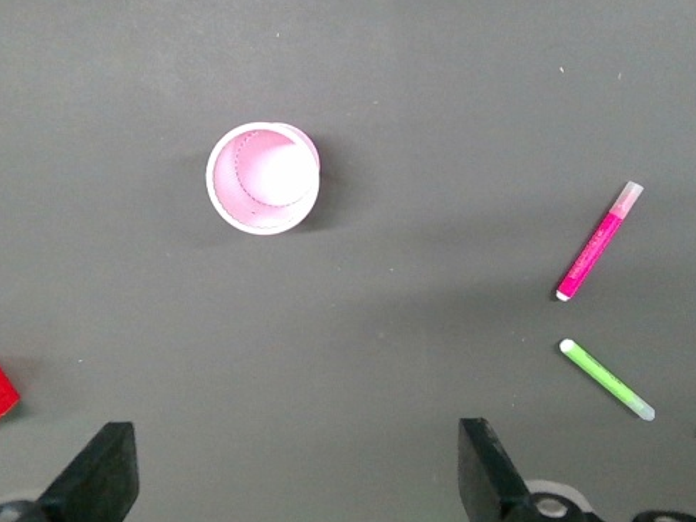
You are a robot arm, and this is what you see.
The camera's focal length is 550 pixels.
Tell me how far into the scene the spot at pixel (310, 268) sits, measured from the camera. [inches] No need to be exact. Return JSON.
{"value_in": 22}
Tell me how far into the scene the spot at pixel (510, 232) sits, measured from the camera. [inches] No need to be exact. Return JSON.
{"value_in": 22}
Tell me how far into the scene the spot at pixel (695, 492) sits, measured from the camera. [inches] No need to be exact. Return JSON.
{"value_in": 25}
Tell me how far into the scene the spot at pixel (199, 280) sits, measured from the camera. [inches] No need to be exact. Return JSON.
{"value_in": 22}
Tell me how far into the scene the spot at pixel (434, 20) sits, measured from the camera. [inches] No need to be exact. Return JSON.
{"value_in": 19}
